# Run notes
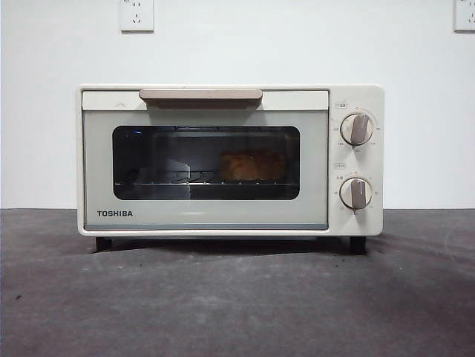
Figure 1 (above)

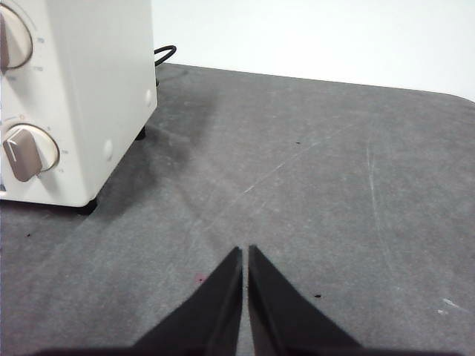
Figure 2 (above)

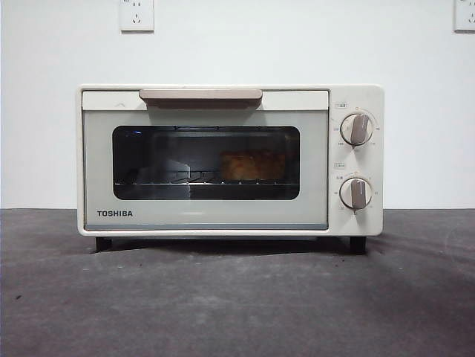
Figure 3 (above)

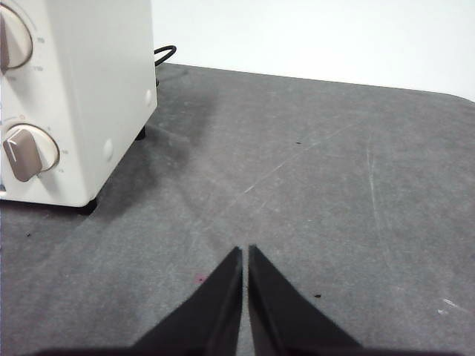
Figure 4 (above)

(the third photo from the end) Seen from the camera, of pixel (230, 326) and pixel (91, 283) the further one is pixel (91, 283).
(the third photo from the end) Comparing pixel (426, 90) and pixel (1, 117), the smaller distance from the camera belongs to pixel (1, 117).
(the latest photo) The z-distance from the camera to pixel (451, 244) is 31.3 centimeters.
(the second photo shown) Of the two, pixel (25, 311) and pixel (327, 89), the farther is pixel (327, 89).
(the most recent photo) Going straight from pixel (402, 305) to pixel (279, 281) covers 20.3 centimeters.
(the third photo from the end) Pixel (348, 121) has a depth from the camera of 53.0 centimeters.
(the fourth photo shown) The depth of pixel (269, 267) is 10.2 centimeters.
